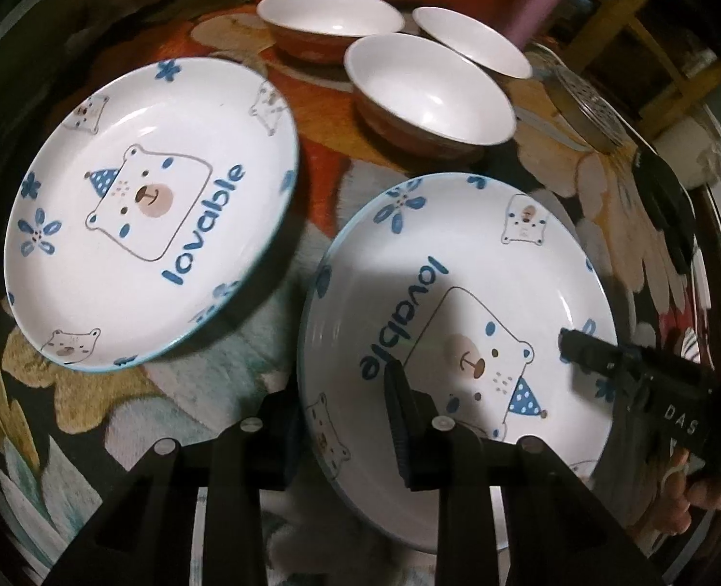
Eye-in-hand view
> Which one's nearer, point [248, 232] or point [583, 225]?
Point [248, 232].
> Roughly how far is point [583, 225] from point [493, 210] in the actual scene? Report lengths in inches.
5.6 inches.
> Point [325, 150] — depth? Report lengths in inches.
6.5 inches.
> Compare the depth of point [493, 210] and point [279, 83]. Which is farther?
Point [279, 83].
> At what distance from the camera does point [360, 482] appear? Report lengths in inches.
3.9 inches.
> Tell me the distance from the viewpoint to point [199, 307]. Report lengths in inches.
4.3 inches.
